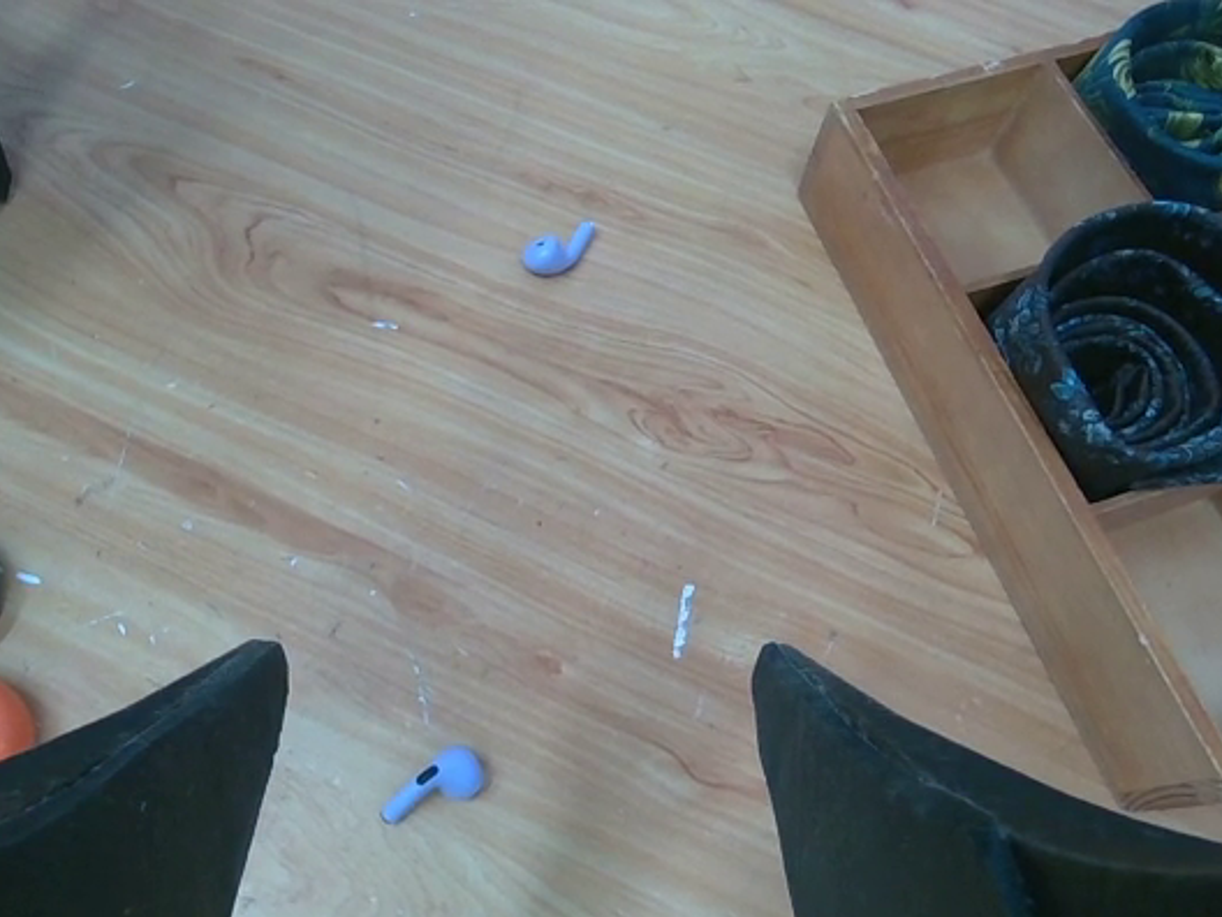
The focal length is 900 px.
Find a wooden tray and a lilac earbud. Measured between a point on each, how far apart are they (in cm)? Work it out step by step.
Wooden tray: at (936, 174), depth: about 37.1 cm
Lilac earbud: at (457, 774), depth: about 27.2 cm
Gap across the image: about 29.2 cm
Depth gap = 37.1 - 27.2 = 9.9 cm
Total distance = sqrt(gap across the image^2 + depth gap^2) = sqrt(29.2^2 + 9.9^2) = 30.8 cm
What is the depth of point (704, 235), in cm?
36.1
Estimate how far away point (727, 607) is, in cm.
30.6
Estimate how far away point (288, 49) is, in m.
0.388
